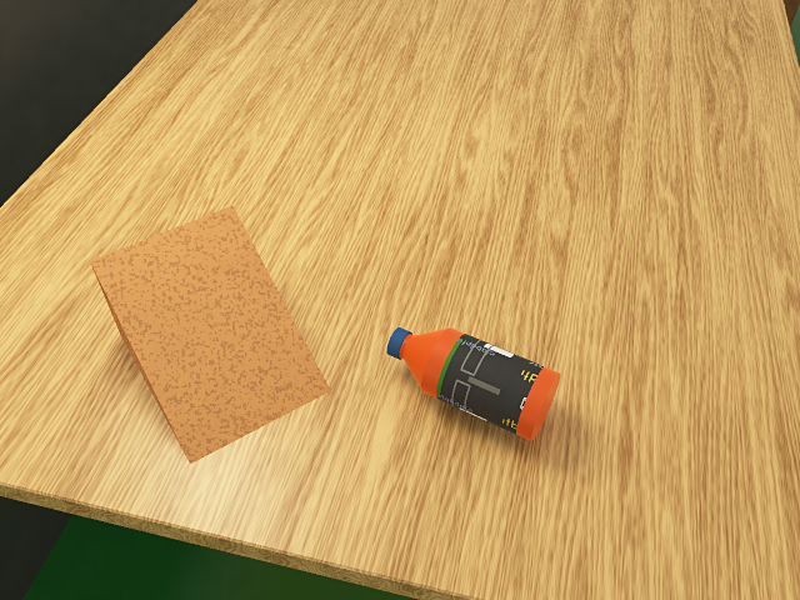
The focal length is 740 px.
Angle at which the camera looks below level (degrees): 47
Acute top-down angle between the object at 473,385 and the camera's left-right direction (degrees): 29
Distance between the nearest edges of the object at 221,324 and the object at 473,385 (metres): 0.068
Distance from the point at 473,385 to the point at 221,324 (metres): 0.255
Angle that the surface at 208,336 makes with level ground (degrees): 30
